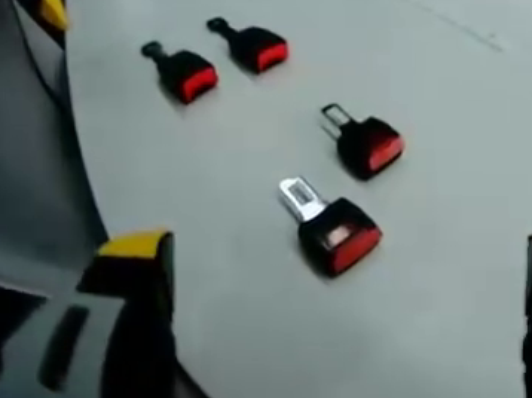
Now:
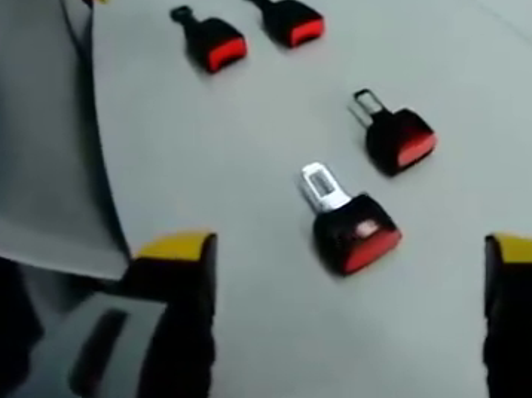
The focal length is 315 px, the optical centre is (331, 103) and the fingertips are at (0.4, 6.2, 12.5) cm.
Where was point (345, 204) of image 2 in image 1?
[324, 210]
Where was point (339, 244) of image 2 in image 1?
[325, 248]
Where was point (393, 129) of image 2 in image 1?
[361, 137]
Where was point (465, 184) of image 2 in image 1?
[438, 181]
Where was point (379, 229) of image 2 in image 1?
[359, 228]
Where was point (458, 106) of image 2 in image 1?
[424, 110]
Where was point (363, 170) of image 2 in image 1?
[338, 177]
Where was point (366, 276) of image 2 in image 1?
[353, 276]
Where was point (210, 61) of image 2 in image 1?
[183, 92]
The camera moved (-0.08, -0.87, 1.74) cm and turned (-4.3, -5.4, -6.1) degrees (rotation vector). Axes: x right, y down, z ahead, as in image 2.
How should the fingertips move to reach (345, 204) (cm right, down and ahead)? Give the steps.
Match in image 1: (324, 210)
Lens distortion: small
With the camera's turn undone = (324, 210) rotated by (4.3, 5.4, 6.1) degrees = (344, 185)
Parallax in y = 185 - 204 = -19 px
Pixels from centre = 185 - 103 = 82 px
Depth = (focal length × move down - pixels from centre × move ahead) / parallax = (315 × (-0.87) - 82 × 1.74) / (-19) = (-274.05 - 142.68) / (-19) = -416.73 / (-19) = 21.9 cm
Right of the camera ≈ 1.0 cm
Down from the camera ≈ 7.3 cm
From the fingertips = (right, down, depth) - fingertips = (1.0, 7.3, 21.9) - (0.4, 6.2, 12.5) = (0.6, 1.1, 9.4) cm
Between the fingers? no
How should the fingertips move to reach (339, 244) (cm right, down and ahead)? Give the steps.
Match in image 1: (325, 248)
Lens distortion: large, but it has little effect on this depth
With the camera's turn undone = (325, 248) rotated by (4.3, 5.4, 6.1) degrees = (341, 220)
Parallax in y = 220 - 244 = -24 px
Pixels from centre = 220 - 103 = 117 px
Depth = (focal length × move down - pixels from centre × move ahead) / parallax = (315 × (-0.87) - 117 × 1.74) / (-24) = (-274.05 - 203.58) / (-24) = -477.63 / (-24) = 19.9 cm
Right of the camera ≈ 0.5 cm
Down from the camera ≈ 9.6 cm
From the fingertips = (right, down, depth) - fingertips = (0.5, 9.6, 19.9) - (0.4, 6.2, 12.5) = (0.1, 3.4, 7.4) cm
Between the fingers? no
